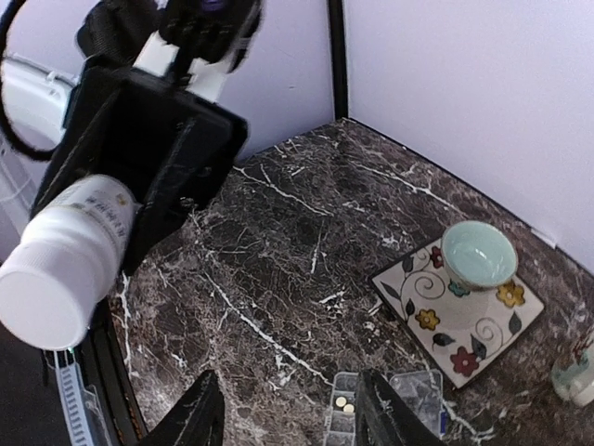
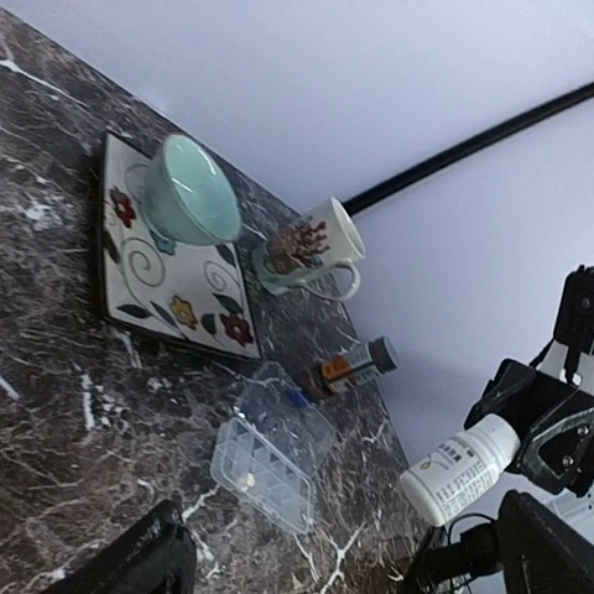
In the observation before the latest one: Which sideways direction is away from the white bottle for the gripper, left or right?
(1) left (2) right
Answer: 2
